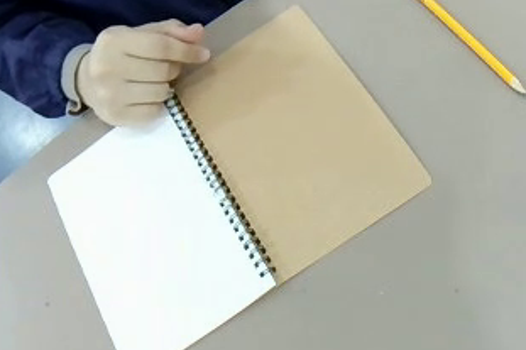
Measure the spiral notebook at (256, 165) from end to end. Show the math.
Actual size ≈ 27.5 cm
Endpoints: (87, 279), (365, 93)
Size in the image = √((365 - 87)² + (279 - 93)²) = 334 px
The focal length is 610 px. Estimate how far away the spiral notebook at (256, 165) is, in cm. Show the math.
Depth = focal length · actual size / size in the image = 610 · 27.5 / 334 = 50.2 cm
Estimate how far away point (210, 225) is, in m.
0.47
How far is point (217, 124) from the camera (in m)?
0.49
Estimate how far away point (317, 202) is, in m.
0.46
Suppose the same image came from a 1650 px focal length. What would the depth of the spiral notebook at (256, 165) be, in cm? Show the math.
Depth = focal length · actual size / size in the image = 1650 · 27.5 / 334 = 135.9 cm
